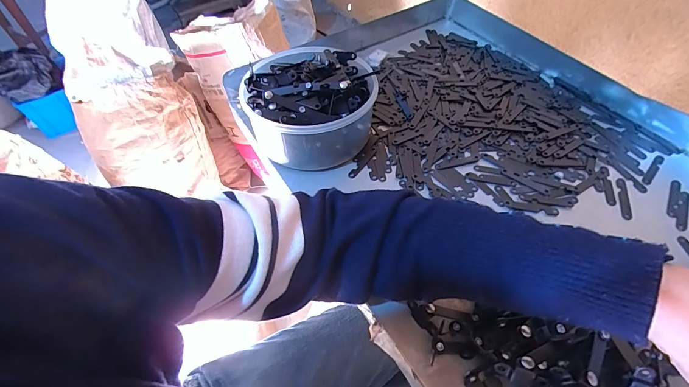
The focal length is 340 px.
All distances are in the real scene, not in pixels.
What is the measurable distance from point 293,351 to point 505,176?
34.9 centimetres

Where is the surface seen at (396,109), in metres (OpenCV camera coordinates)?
(0.068, -0.111, 0.447)

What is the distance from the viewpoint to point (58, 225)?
154 mm

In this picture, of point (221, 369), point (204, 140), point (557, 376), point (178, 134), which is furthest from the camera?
point (204, 140)

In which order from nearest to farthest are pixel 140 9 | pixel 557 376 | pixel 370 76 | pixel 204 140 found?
pixel 557 376, pixel 370 76, pixel 204 140, pixel 140 9

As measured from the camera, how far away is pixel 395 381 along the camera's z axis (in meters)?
0.529

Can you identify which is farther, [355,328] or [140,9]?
[140,9]

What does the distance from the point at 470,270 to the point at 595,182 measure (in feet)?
0.831

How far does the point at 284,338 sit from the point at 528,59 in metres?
0.538

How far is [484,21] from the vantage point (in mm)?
568

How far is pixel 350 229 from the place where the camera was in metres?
0.236

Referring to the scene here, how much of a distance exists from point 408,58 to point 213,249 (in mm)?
437

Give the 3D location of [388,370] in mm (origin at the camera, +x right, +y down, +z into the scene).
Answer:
(62, 251, 482)

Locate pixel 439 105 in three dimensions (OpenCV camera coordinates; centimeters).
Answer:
(12.4, -11.5, 44.4)

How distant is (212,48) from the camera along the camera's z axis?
104.8 cm

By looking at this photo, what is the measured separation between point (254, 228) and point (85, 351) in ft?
0.331

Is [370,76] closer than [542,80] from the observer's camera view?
Yes

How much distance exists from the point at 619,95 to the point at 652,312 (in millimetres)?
392

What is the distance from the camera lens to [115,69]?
1135 mm

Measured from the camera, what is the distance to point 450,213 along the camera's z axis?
0.220 m

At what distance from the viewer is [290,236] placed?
230mm

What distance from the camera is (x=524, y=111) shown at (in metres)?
0.424

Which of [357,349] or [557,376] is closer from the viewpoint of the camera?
[557,376]
